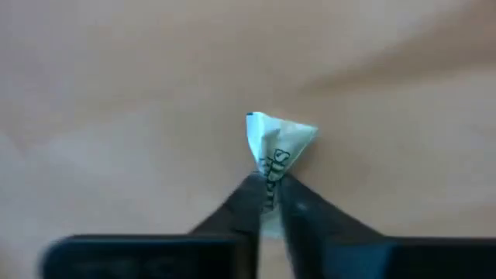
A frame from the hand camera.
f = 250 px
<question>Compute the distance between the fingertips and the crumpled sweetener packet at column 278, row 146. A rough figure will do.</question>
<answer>0.03 meters</answer>
